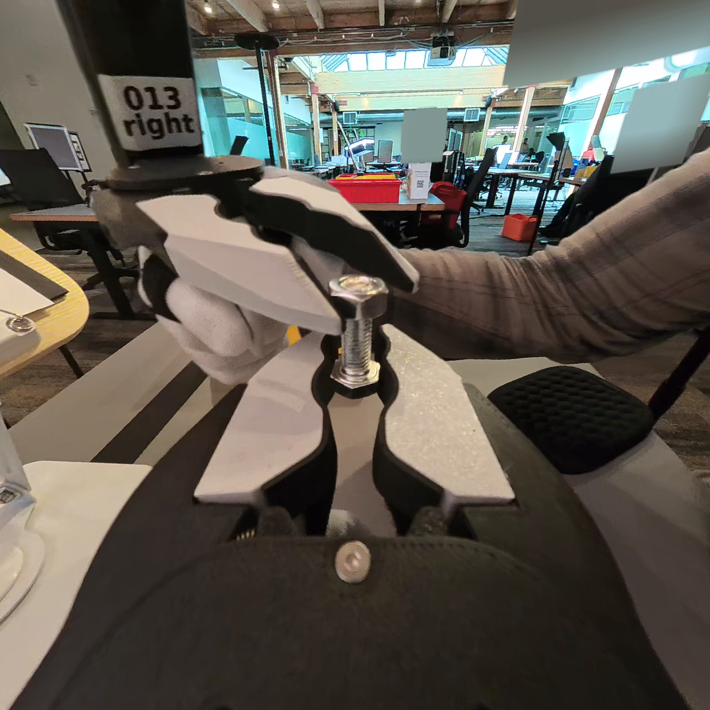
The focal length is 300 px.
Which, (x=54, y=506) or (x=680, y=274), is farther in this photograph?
(x=54, y=506)

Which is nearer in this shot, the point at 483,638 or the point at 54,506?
the point at 483,638

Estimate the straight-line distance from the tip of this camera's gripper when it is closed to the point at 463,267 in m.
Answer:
0.175

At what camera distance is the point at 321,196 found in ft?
0.403

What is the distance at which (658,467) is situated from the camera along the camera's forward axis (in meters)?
0.302

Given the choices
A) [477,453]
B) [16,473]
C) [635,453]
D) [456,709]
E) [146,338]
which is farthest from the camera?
[146,338]

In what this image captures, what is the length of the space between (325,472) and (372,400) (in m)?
0.316

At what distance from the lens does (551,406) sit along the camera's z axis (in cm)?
35.1

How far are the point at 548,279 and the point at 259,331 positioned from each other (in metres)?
0.269

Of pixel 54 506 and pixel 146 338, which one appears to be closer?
pixel 54 506

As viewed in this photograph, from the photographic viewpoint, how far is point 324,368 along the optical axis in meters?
0.101

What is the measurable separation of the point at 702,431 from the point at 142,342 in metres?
2.068

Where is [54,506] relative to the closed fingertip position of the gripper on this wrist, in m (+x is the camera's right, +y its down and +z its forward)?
(-0.275, 0.149, 0.129)

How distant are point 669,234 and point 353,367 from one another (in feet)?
0.927

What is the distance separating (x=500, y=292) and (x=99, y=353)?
2.332 metres

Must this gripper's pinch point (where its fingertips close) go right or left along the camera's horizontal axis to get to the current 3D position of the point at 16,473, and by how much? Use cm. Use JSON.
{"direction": "left", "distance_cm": 28.9}

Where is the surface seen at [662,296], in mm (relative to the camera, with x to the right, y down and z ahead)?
(246, -47, 238)

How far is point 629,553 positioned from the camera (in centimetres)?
23.8

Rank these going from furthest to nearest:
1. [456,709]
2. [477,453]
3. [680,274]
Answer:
[680,274] > [477,453] > [456,709]

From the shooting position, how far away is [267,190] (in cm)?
12.8

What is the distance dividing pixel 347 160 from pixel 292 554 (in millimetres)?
5894

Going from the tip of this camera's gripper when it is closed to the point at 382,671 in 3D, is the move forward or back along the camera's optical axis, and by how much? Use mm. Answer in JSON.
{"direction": "back", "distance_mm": 104}

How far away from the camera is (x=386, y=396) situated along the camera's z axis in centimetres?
9.8

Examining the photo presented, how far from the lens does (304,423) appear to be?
0.079 meters

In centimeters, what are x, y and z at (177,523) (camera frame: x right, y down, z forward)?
(-3.4, 3.3, 5.8)

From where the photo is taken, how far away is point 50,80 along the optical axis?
4.815 meters

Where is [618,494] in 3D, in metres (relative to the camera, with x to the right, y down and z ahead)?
(0.246, 0.131, 0.279)
